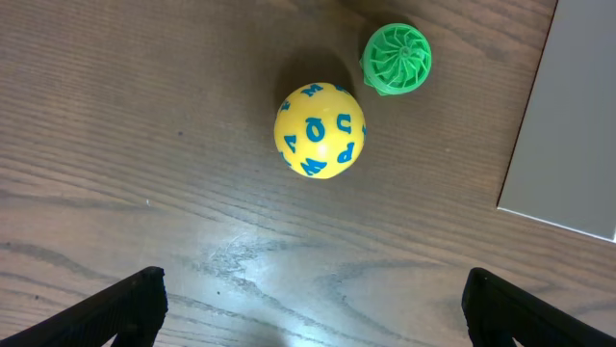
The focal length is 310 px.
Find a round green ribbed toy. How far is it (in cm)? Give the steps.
Position in the image: (397, 58)
Edge pixels: (388, 24), (403, 93)
Size in the image = √((403 - 388)² + (93 - 24)²) = 71 px
Actual size ≈ 5.2 cm
Distance = focal length × actual size / size in the image = 310 × 5.2 / 71 = 22.7 cm
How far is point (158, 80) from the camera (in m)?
0.24
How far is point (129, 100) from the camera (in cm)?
24.5
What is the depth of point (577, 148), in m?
0.27
